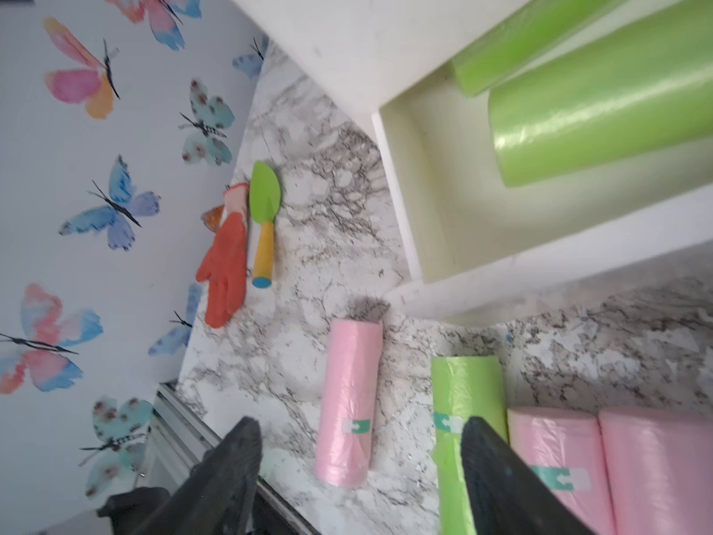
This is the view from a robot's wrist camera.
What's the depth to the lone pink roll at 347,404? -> 262mm
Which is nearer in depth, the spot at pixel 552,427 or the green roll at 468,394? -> The spot at pixel 552,427
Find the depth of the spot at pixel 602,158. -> 139mm
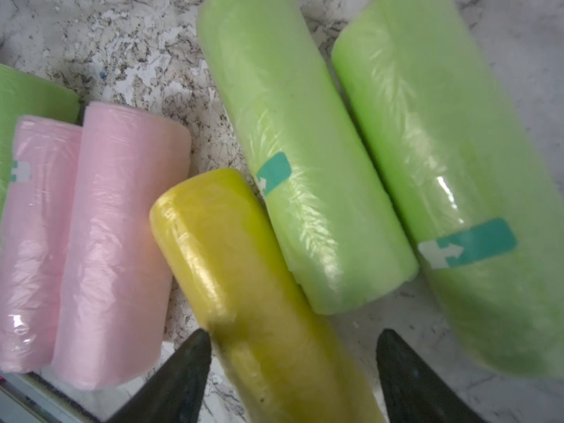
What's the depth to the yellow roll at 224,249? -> 95mm
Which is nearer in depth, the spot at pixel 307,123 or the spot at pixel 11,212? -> The spot at pixel 307,123
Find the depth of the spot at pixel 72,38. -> 179mm
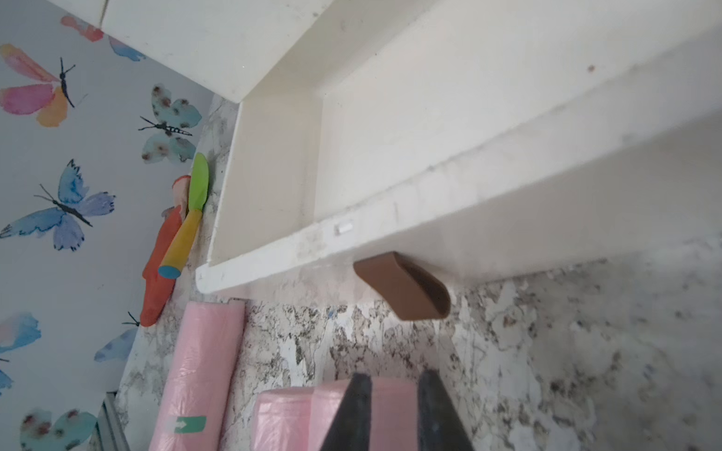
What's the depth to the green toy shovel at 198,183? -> 501mm
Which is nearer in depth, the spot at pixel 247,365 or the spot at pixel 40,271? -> The spot at pixel 247,365
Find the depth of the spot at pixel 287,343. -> 243mm
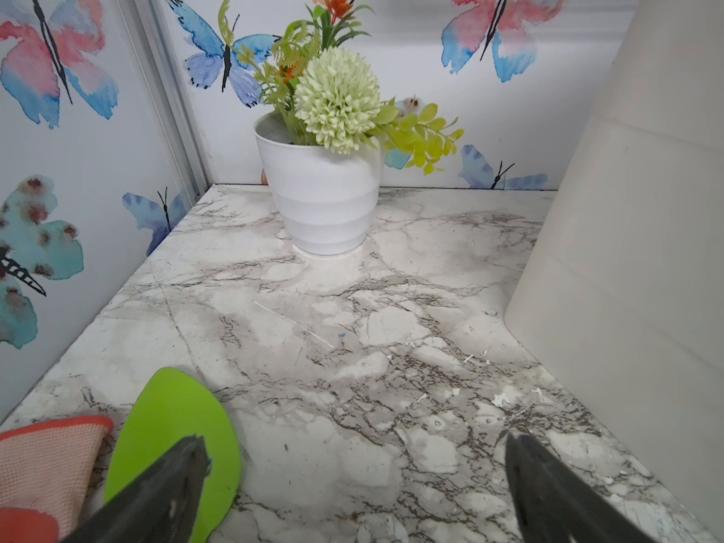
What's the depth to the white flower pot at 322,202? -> 277mm
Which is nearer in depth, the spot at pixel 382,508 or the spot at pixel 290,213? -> The spot at pixel 382,508
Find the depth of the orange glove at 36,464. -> 163mm
